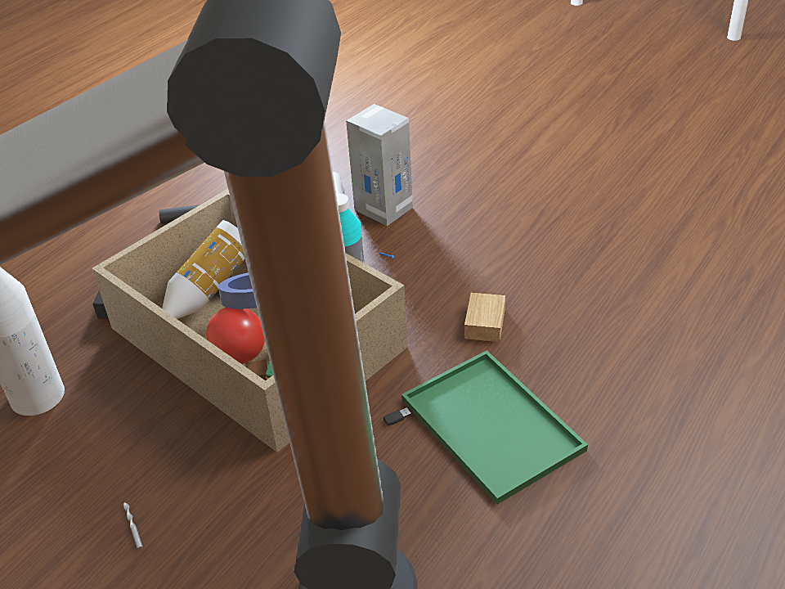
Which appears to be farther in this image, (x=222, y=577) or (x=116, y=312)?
(x=116, y=312)

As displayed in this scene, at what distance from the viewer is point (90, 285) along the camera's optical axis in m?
1.54

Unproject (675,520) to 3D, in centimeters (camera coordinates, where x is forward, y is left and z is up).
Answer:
(114.9, -34.3, -27.4)

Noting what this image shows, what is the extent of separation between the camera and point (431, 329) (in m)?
1.43

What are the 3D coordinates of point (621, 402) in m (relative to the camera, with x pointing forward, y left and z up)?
(1.296, -0.312, -0.148)

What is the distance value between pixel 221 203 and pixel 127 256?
0.18m

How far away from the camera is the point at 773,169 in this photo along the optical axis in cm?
169.6

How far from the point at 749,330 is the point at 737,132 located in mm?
556

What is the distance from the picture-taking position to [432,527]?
3.804ft

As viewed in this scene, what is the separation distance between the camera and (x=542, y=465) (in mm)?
1219

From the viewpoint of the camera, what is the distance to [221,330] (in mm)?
1302

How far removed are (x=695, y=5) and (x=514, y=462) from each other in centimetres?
144.3

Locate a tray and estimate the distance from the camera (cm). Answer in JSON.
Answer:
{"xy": [494, 425], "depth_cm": 127.3}

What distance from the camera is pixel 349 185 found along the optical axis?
1.73 metres

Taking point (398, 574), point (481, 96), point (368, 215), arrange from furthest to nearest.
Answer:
point (481, 96) > point (368, 215) > point (398, 574)

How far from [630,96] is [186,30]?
1.05 meters

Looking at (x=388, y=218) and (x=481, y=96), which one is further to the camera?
(x=481, y=96)

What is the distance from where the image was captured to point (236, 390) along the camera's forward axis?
4.089ft
